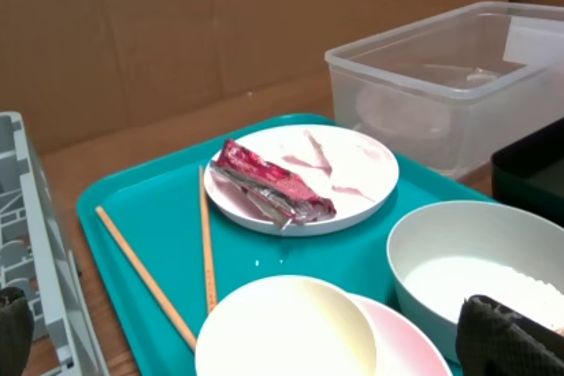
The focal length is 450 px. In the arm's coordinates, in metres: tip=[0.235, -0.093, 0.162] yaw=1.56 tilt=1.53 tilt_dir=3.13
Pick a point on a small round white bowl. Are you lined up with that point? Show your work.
Small round white bowl: pixel (481, 230)
Spot straight below the gripper: below the image
Gap right in the image ≈ 0.157 m
Gap up in the image ≈ 0.189 m
Image right, in the arm's axes = (cos(yaw), sin(yaw)) = (cos(1.56), sin(1.56)) = (0.011, 1.000)
Image up, in the arm's axes = (-sin(yaw), cos(yaw)) = (-1.000, 0.011)
Move = gap right * image right + gap up * image up = 0.157 * (0.011, 1.000) + 0.189 * (-1.000, 0.011) = (-0.187, 0.159) m
New position = tip + move = (0.235, -0.093) + (-0.187, 0.159) = (0.048, 0.066) m
Distance to move = sqrt((-0.187)^2 + 0.159^2) = 0.245 m
Lined up (within 0.02 m)? 0.245 >= 0.02, so no
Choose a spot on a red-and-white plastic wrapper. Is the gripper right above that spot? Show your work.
Red-and-white plastic wrapper: pixel (277, 190)
Spot straight below the gripper: below the image
Gap right in the image ≈ 0.013 m
Gap up in the image ≈ 0.246 m
Image right, in the arm's axes = (cos(yaw), sin(yaw)) = (cos(1.56), sin(1.56)) = (0.011, 1.000)
Image up, in the arm's axes = (-sin(yaw), cos(yaw)) = (-1.000, 0.011)
Move = gap right * image right + gap up * image up = 0.013 * (0.011, 1.000) + 0.246 * (-1.000, 0.011) = (-0.246, 0.016) m
New position = tip + move = (0.235, -0.093) + (-0.246, 0.016) = (-0.011, -0.077) m
Distance to move = sqrt((-0.246)^2 + 0.016^2) = 0.247 m
Lined up (within 0.02 m)? 0.247 >= 0.02, so no
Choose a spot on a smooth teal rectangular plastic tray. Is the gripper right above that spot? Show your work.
Smooth teal rectangular plastic tray: pixel (149, 194)
Spot straight below the gripper: below the image
Gap right in the image ≈ -0.115 m
Gap up in the image ≈ 0.313 m
Image right, in the arm's axes = (cos(yaw), sin(yaw)) = (cos(1.56), sin(1.56)) = (0.011, 1.000)
Image up, in the arm's axes = (-sin(yaw), cos(yaw)) = (-1.000, 0.011)
Move = gap right * image right + gap up * image up = -0.115 * (0.011, 1.000) + 0.313 * (-1.000, 0.011) = (-0.314, -0.112) m
New position = tip + move = (0.235, -0.093) + (-0.314, -0.112) = (-0.079, -0.205) m
Distance to move = sqrt((-0.314)^2 + (-0.112)^2) = 0.333 m
Lined up (within 0.02 m)? 0.333 >= 0.02, so no
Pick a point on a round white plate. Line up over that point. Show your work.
Round white plate: pixel (264, 141)
Spot straight below the gripper: below the image
Gap right in the image ≈ 0.006 m
Gap up in the image ≈ 0.370 m
Image right, in the arm's axes = (cos(yaw), sin(yaw)) = (cos(1.56), sin(1.56)) = (0.011, 1.000)
Image up, in the arm's axes = (-sin(yaw), cos(yaw)) = (-1.000, 0.011)
Move = gap right * image right + gap up * image up = 0.006 * (0.011, 1.000) + 0.370 * (-1.000, 0.011) = (-0.370, 0.010) m
New position = tip + move = (0.235, -0.093) + (-0.370, 0.010) = (-0.135, -0.083) m
Distance to move = sqrt((-0.370)^2 + 0.010^2) = 0.370 m
Lined up to begin with (within 0.02 m)? 0.370 >= 0.02, so no
